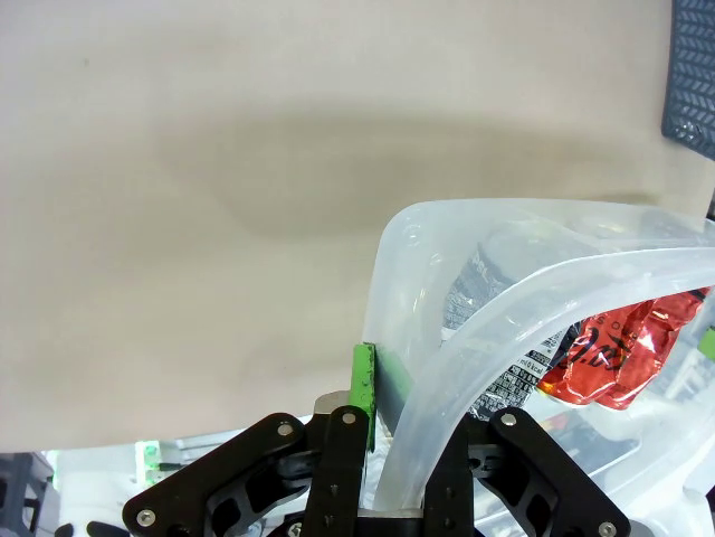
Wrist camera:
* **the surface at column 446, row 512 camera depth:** 7.6 centimeters
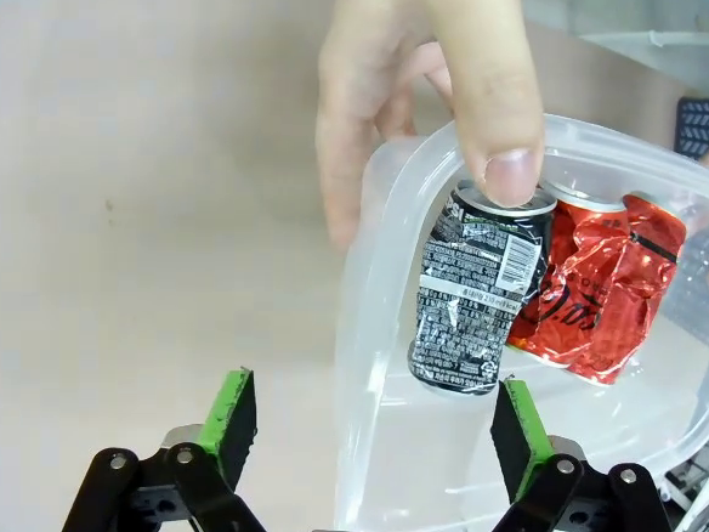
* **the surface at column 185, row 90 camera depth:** 27.7 centimeters
